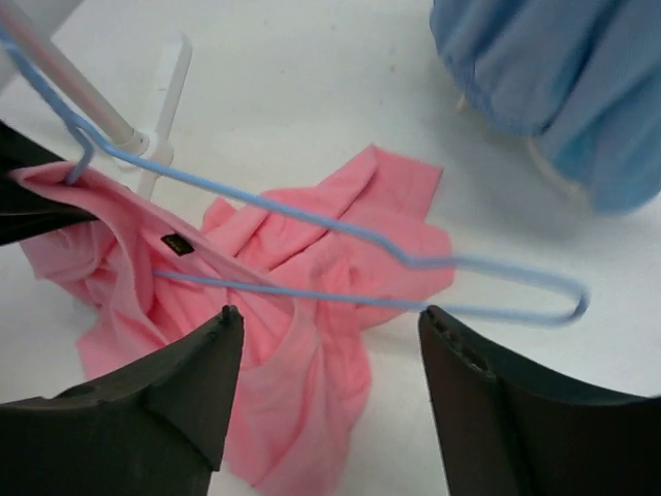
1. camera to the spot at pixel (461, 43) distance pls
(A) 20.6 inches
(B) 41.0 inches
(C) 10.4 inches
(C)
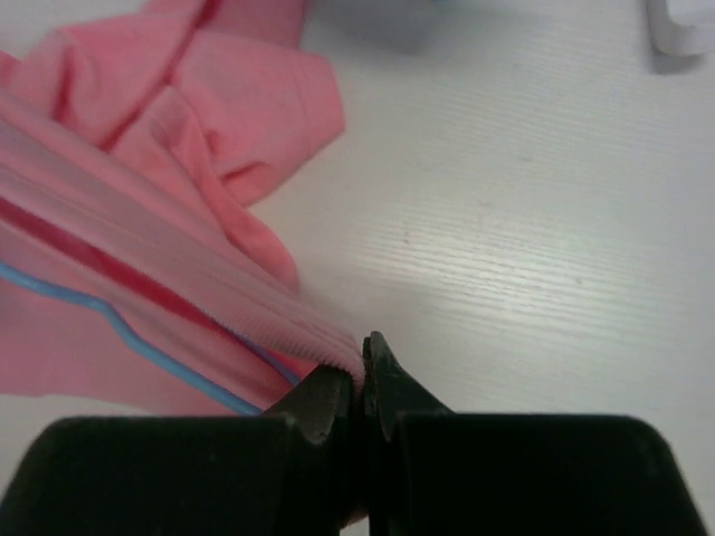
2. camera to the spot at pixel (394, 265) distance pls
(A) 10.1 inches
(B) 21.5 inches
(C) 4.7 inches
(A)
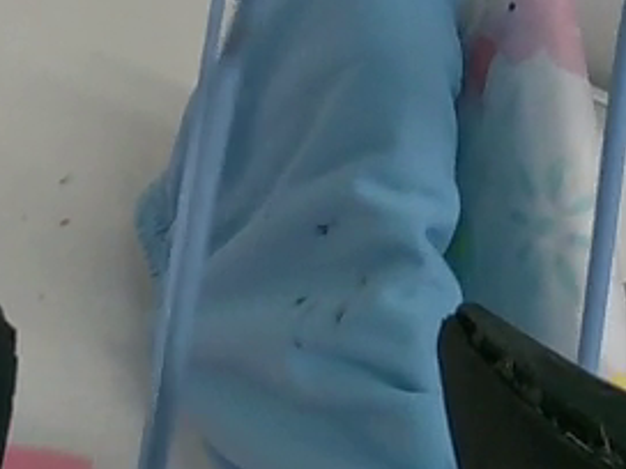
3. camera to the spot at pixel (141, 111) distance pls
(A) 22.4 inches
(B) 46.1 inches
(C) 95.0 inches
(A)
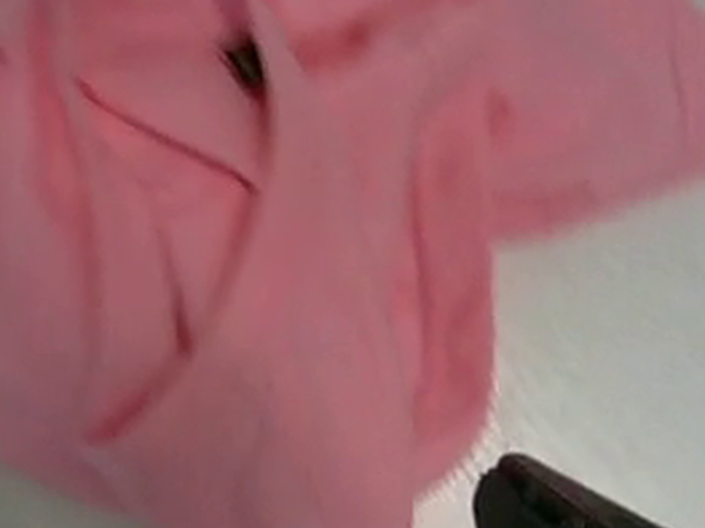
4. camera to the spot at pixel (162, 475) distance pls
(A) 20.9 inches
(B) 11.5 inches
(B)
